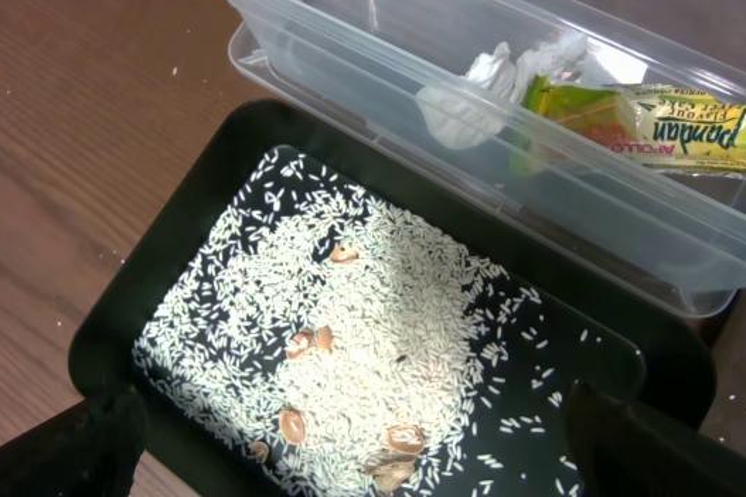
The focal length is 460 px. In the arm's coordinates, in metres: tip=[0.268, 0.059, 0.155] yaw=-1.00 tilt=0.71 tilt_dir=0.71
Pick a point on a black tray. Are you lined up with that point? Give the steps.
Black tray: pixel (266, 126)
Where the gripper would land, going straight down: (380, 377)
Offset right in the picture ≈ -0.067 m
Offset up in the picture ≈ 0.143 m
Picture right, in the arm's axes = (cos(yaw), sin(yaw)) = (cos(-1.00), sin(-1.00)) = (0.540, -0.841)
Picture up, in the arm's axes = (-sin(yaw), cos(yaw)) = (0.841, 0.540)
Move = offset right × picture right + offset up × picture up = -0.067 × (0.540, -0.841) + 0.143 × (0.841, 0.540) = (0.084, 0.134) m
Target = tip + move = (0.268, 0.059) + (0.084, 0.134) = (0.352, 0.193) m
Distance to move = √(0.084² + 0.134²) = 0.158 m
Lined up (within 0.02 m)? 0.158 ≥ 0.02, so no
